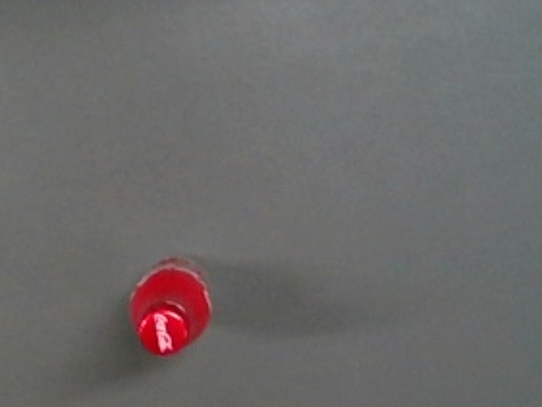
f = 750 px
Tell me if pixel (53, 60) is beyond 80 cm from the camera. Answer yes or no.
no
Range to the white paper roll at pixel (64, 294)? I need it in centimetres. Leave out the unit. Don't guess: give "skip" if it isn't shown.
skip
Find the bottle and give the pixel. Don't guess: give "skip" if it isn't shown.
(170, 309)
